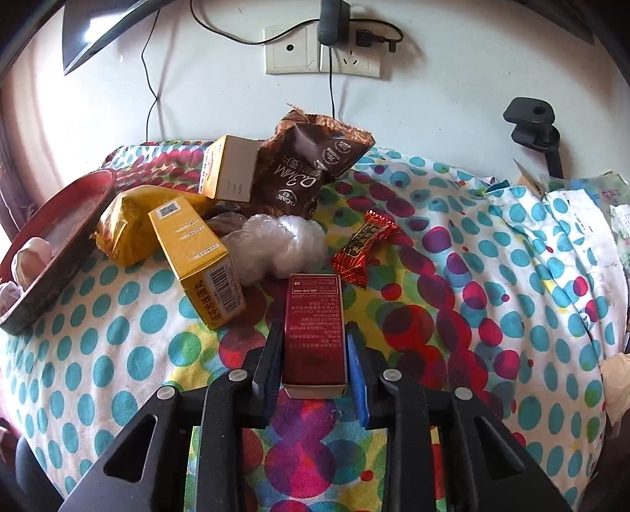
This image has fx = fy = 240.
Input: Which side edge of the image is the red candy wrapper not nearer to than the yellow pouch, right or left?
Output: left
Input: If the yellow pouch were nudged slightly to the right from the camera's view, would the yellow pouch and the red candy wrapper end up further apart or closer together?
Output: closer together
